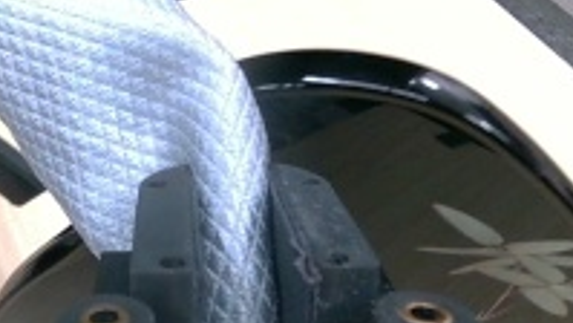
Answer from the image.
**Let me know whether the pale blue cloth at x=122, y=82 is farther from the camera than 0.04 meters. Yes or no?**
Yes.

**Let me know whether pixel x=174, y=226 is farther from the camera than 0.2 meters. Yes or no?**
No.

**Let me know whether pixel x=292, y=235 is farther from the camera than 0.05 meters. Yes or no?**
Yes.

